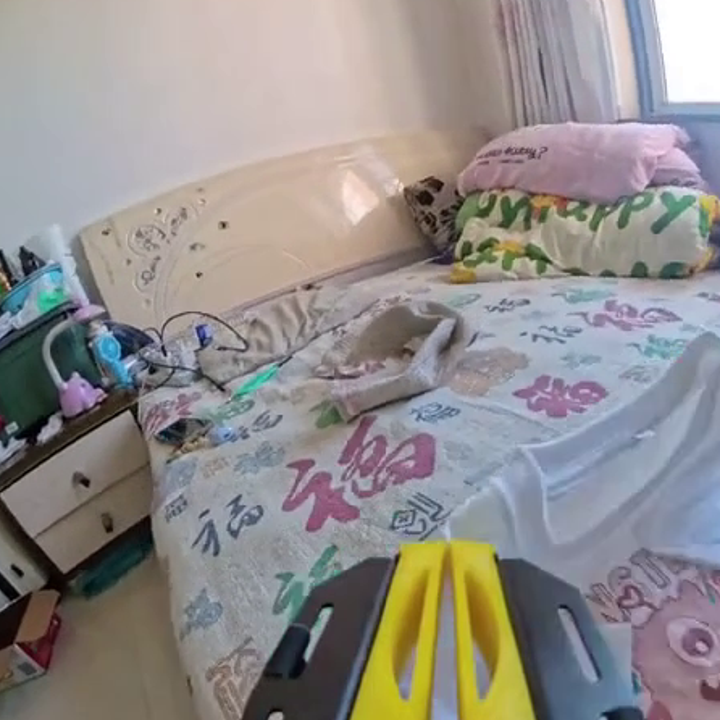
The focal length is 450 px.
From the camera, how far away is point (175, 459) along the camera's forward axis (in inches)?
36.35

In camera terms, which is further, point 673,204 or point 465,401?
point 673,204

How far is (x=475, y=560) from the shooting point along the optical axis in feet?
0.327

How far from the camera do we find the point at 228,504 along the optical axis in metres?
0.693

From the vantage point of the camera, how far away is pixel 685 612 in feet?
0.897

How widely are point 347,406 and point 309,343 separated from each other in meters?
0.655

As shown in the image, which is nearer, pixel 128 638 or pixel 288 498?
pixel 288 498

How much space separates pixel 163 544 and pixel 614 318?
1030 millimetres

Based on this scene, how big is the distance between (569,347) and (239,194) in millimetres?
1744

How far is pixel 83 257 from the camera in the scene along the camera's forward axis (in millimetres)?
1833

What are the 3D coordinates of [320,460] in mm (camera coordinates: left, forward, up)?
(65, 724, -159)

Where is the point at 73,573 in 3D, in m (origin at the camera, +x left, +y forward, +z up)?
(1.119, 1.414, -0.681)

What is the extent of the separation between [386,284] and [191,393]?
2.944 feet

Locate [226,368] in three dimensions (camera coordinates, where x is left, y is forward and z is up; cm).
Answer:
(39.4, 135.9, -1.1)

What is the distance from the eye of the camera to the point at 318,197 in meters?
2.243

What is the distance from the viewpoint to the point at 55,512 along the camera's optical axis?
1354 millimetres

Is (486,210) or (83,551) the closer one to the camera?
(83,551)

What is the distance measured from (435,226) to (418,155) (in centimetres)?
49.1

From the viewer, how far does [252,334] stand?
1.542 meters

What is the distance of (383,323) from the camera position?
97.5 cm

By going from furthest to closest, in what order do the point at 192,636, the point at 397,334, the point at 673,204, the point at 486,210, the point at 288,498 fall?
the point at 486,210
the point at 673,204
the point at 397,334
the point at 288,498
the point at 192,636

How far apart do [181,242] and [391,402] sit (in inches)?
62.10

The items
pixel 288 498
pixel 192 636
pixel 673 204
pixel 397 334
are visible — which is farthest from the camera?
pixel 673 204
